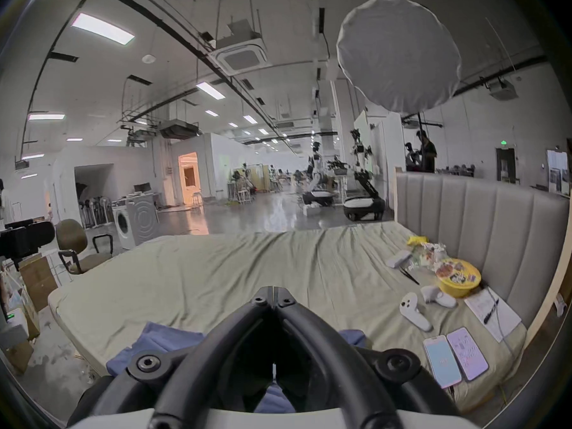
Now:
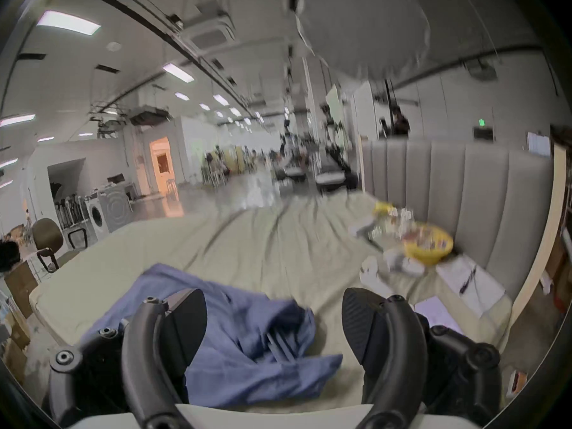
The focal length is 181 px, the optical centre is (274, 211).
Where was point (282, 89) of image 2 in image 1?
[310, 111]
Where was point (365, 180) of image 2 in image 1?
[398, 211]
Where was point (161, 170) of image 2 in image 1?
[188, 183]
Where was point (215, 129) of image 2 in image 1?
[242, 147]
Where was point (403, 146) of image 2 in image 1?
[438, 183]
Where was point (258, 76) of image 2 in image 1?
[286, 96]
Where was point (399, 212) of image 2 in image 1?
[433, 247]
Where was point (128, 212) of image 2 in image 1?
[154, 223]
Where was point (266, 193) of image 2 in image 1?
[290, 213]
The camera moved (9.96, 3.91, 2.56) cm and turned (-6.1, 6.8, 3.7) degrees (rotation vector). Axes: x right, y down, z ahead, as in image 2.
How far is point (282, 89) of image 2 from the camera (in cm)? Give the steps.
In image 1: (310, 111)
Lens distortion: too large to triangulate
Estimated depth: about 675.8 cm
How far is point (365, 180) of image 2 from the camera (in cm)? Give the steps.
In image 1: (398, 211)
Lens distortion: too large to triangulate
Estimated depth: about 110.9 cm
